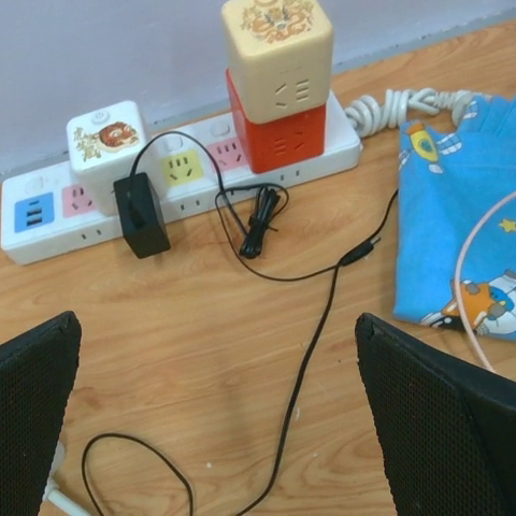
Moving the black plug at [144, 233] only sideways to close the gap with the white power strip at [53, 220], does it go left or right? Answer in JSON.
Answer:
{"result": "left"}
From the camera's view, the black plug is on which side of the white power strip: right or left? Answer in JSON.
Answer:
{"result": "right"}
